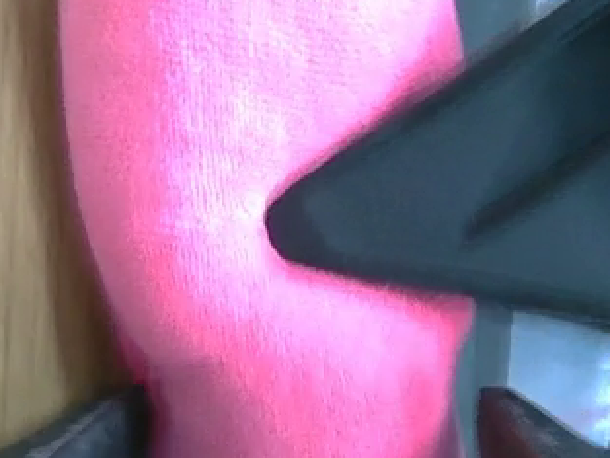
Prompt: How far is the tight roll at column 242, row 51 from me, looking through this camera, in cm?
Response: 12.3 cm.

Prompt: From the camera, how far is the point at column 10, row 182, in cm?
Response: 12.7 cm.

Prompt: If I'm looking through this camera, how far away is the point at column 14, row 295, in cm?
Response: 12.8 cm.

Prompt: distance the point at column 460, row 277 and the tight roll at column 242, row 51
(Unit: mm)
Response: 50 mm.

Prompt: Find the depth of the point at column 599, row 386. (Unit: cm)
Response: 64.5 cm.

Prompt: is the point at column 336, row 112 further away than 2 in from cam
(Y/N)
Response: Y.

